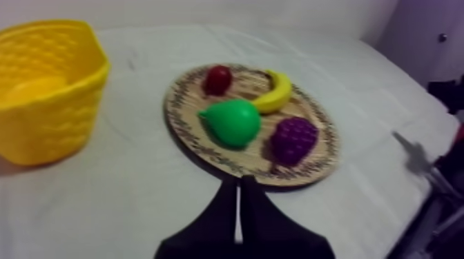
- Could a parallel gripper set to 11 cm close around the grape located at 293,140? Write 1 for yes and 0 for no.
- 1
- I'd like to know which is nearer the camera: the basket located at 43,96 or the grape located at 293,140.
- the basket
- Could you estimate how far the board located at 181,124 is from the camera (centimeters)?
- 39.7 cm
